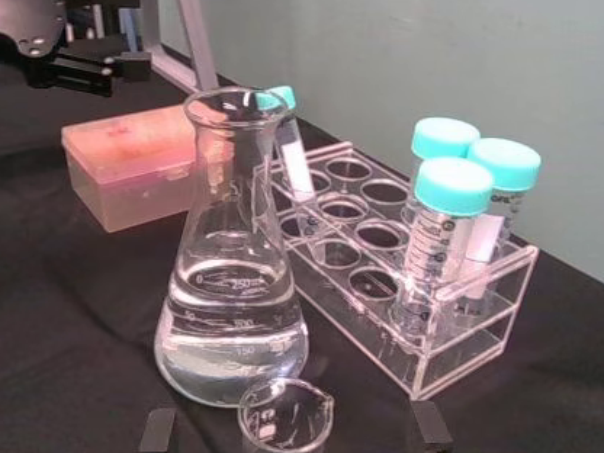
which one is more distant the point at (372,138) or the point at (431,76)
the point at (372,138)

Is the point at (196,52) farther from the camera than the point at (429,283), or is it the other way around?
the point at (196,52)

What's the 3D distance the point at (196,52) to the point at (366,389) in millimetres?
438 millimeters

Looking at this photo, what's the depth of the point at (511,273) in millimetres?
324 millimeters

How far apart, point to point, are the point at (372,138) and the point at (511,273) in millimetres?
760 millimeters

